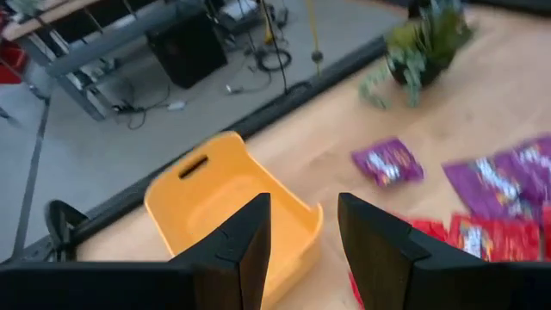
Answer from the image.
How far left/right must the TCP travel to sit in line with the red packet at pixel (x=500, y=240)? Answer in cm. Answer in JSON. Count right as positive. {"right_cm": 19.8}
the purple packet at pixel (x=385, y=162) less than 44 cm from the end effector fingertips
Answer in JSON. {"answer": true}
Should you shift left or right to be lined up with the plant at pixel (x=425, y=41)? Answer in JSON. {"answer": "right"}
Depth reading at the plant at pixel (x=425, y=41)? Answer in cm. Answer in JSON. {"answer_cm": 37.6}
Estimate how much forward motion is left before the fingertips come level with the red packet at pixel (x=500, y=240). Answer in cm. Answer in JSON. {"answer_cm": 12.0}
